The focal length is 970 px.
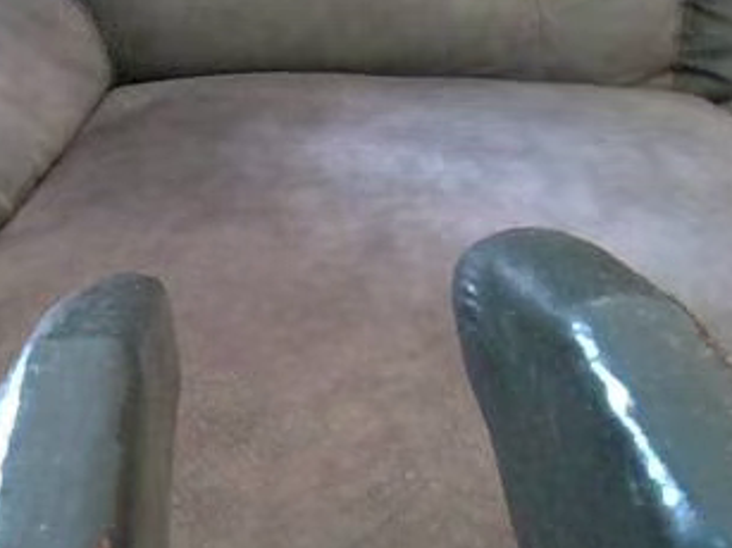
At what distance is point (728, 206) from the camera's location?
1.819 ft

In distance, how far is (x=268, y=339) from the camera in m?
0.41

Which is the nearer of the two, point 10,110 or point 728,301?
point 728,301

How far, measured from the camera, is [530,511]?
8.8cm

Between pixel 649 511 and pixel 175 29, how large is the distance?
28.23 inches

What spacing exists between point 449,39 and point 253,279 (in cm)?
37.5

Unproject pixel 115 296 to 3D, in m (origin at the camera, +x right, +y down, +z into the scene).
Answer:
(-0.021, 0.002, 0.079)

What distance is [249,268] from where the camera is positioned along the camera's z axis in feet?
1.48

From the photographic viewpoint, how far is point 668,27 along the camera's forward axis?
0.80 metres

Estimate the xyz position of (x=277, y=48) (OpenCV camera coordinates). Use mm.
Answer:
(-70, -172, 742)

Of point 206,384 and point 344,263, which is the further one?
point 344,263

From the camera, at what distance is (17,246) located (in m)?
0.47

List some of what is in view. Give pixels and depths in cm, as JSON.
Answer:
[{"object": "seat cushion", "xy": [406, 263], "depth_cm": 45.9}]

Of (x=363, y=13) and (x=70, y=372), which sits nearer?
(x=70, y=372)

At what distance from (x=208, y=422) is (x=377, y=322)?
0.292ft

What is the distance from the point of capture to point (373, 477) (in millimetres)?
372

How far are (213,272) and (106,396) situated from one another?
15.22 inches

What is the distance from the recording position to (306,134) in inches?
23.32
